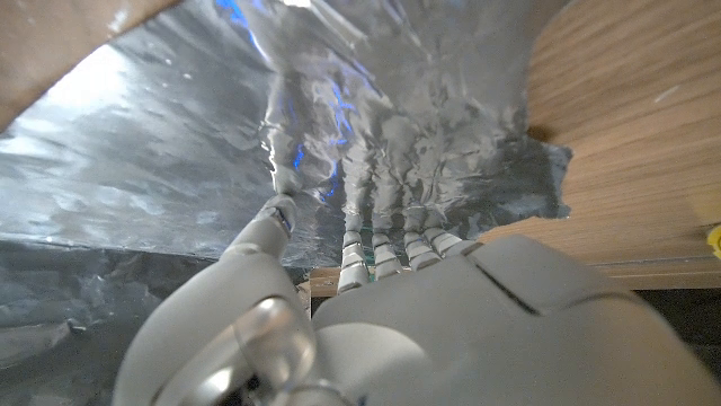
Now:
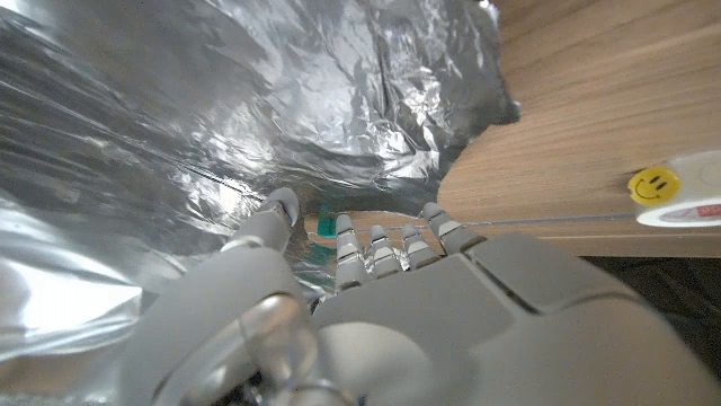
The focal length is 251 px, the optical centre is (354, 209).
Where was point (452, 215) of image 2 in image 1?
hidden
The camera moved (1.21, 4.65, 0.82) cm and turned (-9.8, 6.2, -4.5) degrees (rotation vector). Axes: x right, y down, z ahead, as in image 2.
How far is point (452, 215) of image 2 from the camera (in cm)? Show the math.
Same point in image 1: hidden, so can't triangulate
Estimated depth: about 33.6 cm
